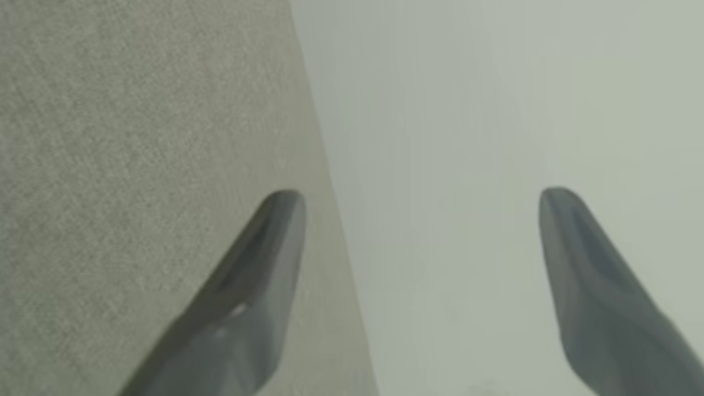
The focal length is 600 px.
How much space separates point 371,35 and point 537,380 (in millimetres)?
597

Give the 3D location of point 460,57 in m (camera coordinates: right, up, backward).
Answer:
(0.117, 0.154, -0.635)

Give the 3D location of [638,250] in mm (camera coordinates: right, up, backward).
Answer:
(369, -69, -733)

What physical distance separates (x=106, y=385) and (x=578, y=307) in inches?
6.70

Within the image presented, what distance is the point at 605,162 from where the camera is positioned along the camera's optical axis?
673 mm

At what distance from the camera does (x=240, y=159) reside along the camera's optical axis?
0.950 feet

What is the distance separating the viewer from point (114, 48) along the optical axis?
0.21m

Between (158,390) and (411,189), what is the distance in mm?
683

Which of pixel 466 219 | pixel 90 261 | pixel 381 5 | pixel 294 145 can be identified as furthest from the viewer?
pixel 466 219

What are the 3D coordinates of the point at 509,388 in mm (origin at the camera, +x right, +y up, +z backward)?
(248, -300, -934)

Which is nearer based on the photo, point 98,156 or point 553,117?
point 98,156

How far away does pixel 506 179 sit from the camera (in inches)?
28.05

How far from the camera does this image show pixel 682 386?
0.214 ft

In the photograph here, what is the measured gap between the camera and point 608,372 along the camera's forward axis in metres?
0.07

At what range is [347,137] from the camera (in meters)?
0.72

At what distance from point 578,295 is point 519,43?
1.898 feet

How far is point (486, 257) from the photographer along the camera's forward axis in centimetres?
79.0

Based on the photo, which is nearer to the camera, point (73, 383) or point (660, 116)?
point (73, 383)

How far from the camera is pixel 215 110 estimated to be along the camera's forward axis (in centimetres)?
26.9

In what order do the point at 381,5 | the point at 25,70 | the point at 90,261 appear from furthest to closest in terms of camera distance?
the point at 381,5 → the point at 90,261 → the point at 25,70

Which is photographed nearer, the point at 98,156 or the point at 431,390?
the point at 98,156

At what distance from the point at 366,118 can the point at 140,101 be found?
0.49 m

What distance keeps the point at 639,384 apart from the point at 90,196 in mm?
175
